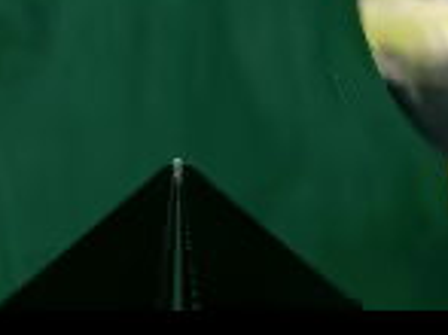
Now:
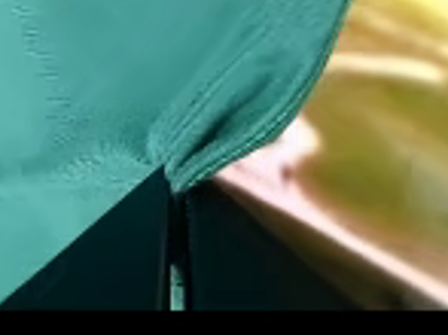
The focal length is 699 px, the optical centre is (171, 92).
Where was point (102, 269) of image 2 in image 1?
on the gripper
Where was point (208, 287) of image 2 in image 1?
on the gripper
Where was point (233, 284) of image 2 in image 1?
on the gripper
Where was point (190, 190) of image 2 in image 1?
on the gripper
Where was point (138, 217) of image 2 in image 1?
on the gripper
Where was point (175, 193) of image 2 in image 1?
on the gripper
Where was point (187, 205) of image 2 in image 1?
on the gripper
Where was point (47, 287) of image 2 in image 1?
on the gripper
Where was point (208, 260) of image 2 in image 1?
on the gripper
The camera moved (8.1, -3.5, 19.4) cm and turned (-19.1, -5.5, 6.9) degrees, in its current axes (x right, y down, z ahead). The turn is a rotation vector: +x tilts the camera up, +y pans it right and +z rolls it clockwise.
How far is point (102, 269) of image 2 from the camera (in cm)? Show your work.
Same point in image 1: it moves with the camera, so can't triangulate
Depth by eye: about 11.0 cm
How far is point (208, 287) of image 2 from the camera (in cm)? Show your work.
Same point in image 1: it moves with the camera, so can't triangulate
Depth by eye: about 11.3 cm
